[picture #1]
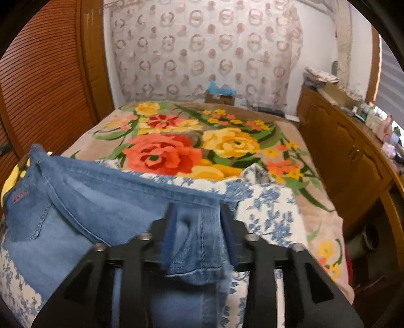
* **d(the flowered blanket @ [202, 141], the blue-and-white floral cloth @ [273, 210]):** 64.5 centimetres
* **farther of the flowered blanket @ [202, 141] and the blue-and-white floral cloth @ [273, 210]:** the flowered blanket
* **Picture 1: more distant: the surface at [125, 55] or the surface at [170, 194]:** the surface at [125, 55]
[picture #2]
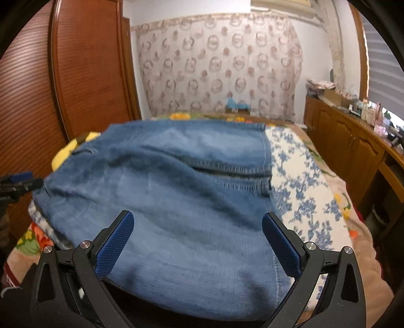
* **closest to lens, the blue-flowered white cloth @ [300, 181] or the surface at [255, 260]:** the surface at [255, 260]
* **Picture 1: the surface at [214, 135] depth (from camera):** 86.1 centimetres
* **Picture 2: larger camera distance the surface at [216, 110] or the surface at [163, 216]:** the surface at [216, 110]
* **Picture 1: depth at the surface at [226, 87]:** 165.2 centimetres
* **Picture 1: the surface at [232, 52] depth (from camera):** 135.0 centimetres
